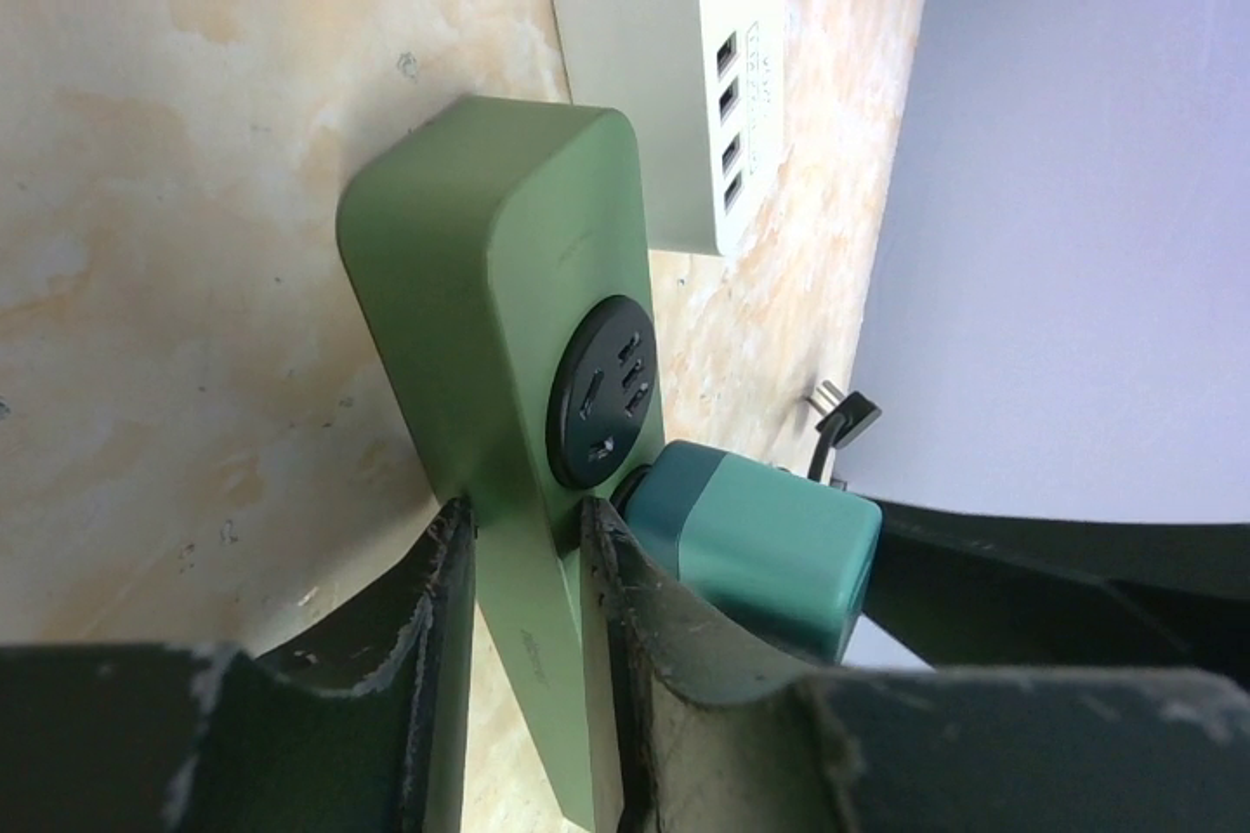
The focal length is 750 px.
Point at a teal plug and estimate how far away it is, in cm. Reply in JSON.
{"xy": [761, 537], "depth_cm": 14.2}
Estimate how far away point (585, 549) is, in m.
0.127
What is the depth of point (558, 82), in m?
0.156
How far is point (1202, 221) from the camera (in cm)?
51.6
